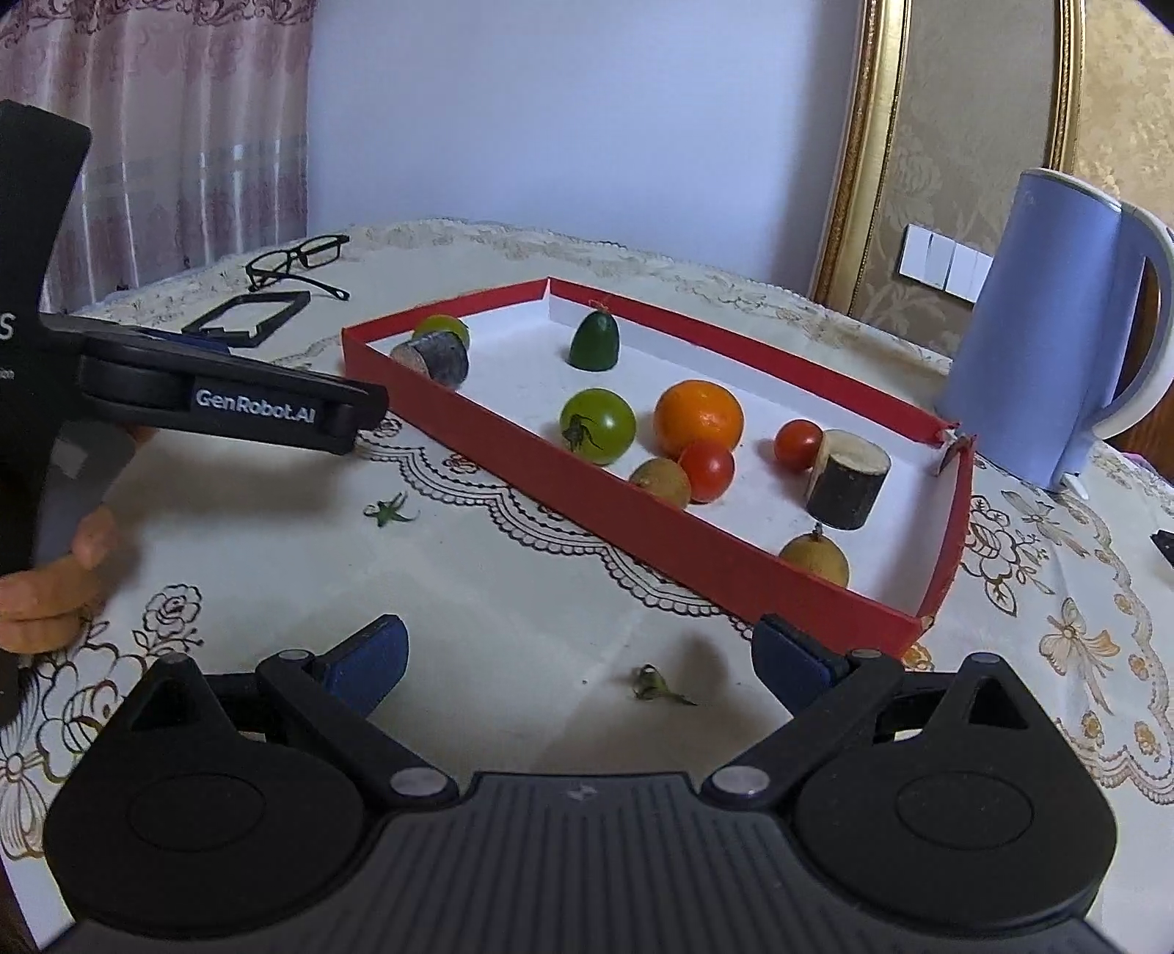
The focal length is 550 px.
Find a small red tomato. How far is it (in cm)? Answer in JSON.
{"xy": [706, 461], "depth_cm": 23.0}
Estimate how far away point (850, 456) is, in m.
0.224
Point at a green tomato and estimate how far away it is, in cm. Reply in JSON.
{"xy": [596, 422], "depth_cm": 23.6}
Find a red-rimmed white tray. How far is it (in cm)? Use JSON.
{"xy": [719, 548], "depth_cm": 17.3}
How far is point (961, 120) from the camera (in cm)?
56.6
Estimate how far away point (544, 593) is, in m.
0.188
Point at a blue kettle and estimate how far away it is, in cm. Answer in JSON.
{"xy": [1041, 352], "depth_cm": 27.5}
